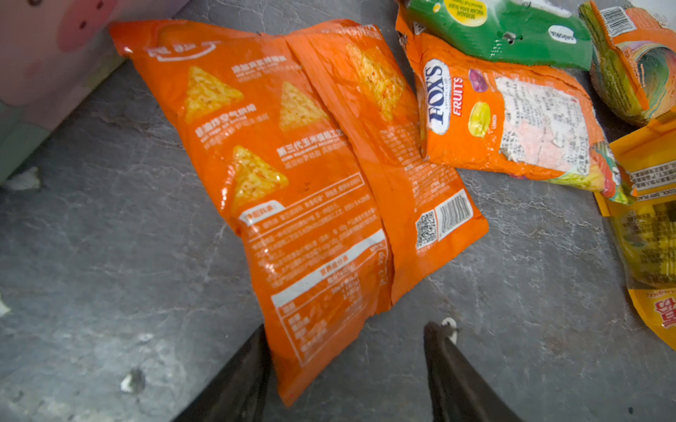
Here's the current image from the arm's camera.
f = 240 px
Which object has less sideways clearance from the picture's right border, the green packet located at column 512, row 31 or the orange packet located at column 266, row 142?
The green packet.
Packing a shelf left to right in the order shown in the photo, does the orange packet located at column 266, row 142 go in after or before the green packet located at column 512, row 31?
Before.
